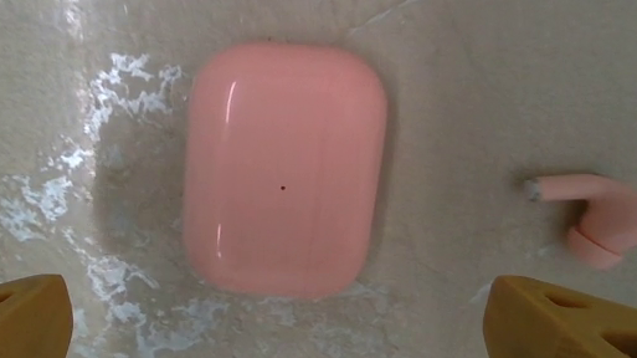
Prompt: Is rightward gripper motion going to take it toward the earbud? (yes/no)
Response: yes

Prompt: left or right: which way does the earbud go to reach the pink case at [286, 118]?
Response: left

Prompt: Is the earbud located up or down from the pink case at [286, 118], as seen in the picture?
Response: down

